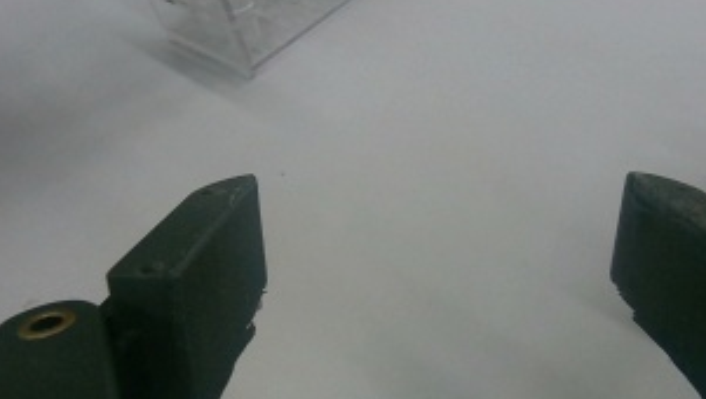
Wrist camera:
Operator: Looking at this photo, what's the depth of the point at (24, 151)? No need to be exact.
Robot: 0.28 metres.
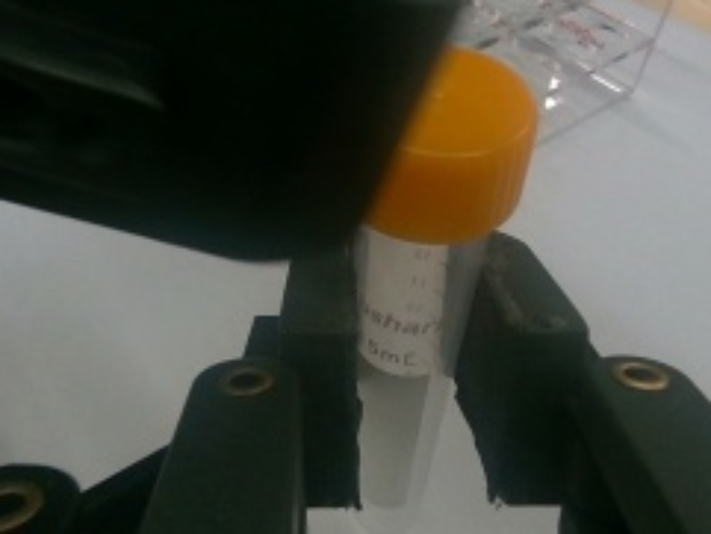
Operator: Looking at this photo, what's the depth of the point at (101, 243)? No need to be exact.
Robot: 0.24 metres.
